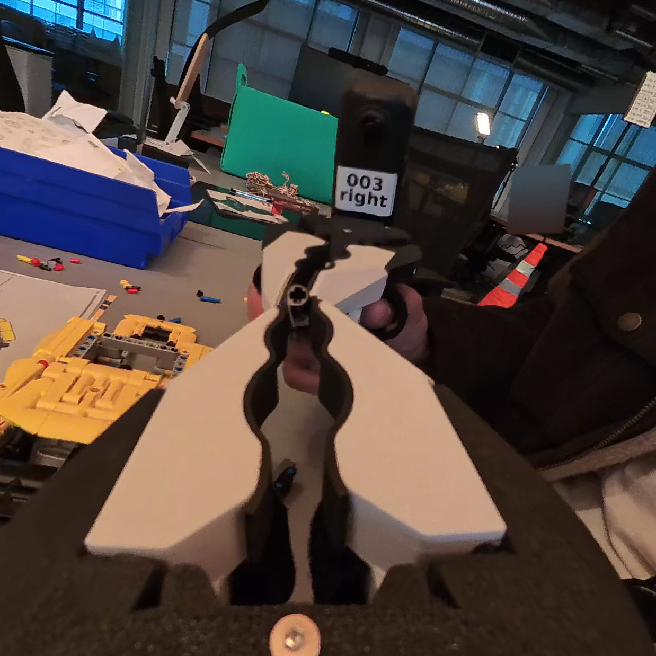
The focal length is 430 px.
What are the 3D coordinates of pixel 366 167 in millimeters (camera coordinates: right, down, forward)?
(23, -101, 276)

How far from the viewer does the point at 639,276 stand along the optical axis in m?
0.319

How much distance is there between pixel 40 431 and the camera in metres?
0.180

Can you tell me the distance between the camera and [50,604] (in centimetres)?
5.3

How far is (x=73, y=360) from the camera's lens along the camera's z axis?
0.228 m

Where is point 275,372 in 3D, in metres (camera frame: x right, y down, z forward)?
(-0.013, 0.011, 0.105)

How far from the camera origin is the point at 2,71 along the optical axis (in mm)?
1286

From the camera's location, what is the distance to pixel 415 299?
27.8 cm

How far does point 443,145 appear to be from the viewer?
1389 mm

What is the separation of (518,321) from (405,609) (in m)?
0.386

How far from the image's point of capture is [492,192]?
4.138 feet

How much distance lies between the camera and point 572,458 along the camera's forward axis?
0.321 m

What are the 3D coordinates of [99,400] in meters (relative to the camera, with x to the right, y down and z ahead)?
(-0.116, 0.037, 0.207)
